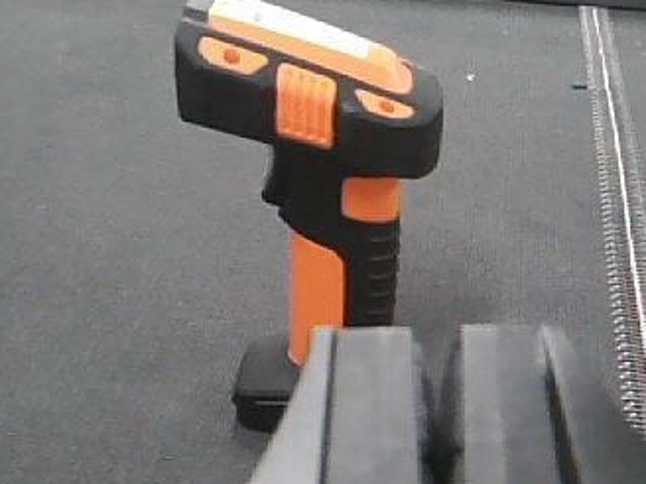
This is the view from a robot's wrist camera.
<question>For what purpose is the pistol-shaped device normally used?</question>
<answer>It appears to be a handheld scanner, which is normally used for reading barcodes.</answer>
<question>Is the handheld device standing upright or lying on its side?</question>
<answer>The device is standing upright on its base.</answer>
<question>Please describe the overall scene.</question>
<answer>A black and orange pistol-shaped device stands on a dark grey, fabric-like surface. Two grey gripper fingers extend into view from the bottom of the image, in front of the device. A pale, textured strip with a bright line along it runs down the right side.</answer>
<question>What's the depth of the surface at (452, 58) in this frame in mm?</question>
<answer>812 mm</answer>
<question>Of the two, the surface at (227, 423) and the surface at (26, 28), which is closest to the camera?</question>
<answer>the surface at (227, 423)</answer>
